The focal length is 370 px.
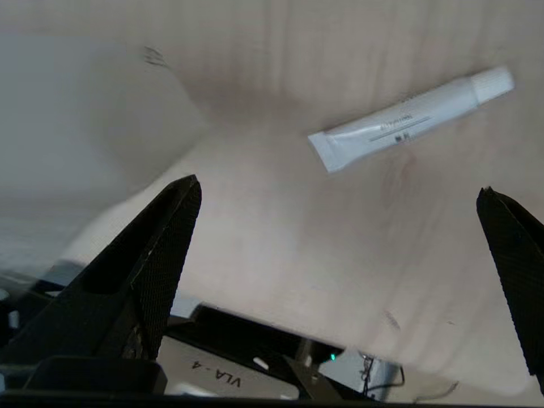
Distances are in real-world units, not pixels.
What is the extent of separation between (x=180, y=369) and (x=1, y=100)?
1.146 ft

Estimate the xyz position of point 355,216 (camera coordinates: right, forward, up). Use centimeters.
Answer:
(3.7, 15.9, -0.5)

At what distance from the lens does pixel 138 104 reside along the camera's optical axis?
0.17 metres

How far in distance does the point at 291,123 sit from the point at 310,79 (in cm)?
1.9

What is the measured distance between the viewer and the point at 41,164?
0.668 feet

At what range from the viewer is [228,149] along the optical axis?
162 mm

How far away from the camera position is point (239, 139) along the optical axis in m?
0.16

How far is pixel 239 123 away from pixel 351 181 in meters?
0.05

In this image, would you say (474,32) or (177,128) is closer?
(474,32)

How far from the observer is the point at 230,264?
186 millimetres

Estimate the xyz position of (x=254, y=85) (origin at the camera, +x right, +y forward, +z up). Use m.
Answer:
(-0.007, 0.148, 0.048)

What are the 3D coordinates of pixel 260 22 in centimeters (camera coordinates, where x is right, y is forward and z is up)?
(-0.4, 13.8, 6.9)

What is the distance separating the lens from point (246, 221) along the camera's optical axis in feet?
0.57

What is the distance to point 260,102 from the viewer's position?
0.15m

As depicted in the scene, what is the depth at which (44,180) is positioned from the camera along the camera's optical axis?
0.21 m

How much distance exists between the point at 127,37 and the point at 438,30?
0.13 meters

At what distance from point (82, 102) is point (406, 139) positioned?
5.96 inches

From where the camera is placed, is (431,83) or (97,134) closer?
(431,83)

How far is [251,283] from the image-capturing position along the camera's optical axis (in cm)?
18.9

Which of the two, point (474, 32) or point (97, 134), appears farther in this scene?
point (97, 134)

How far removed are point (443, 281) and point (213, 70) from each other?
0.14 meters
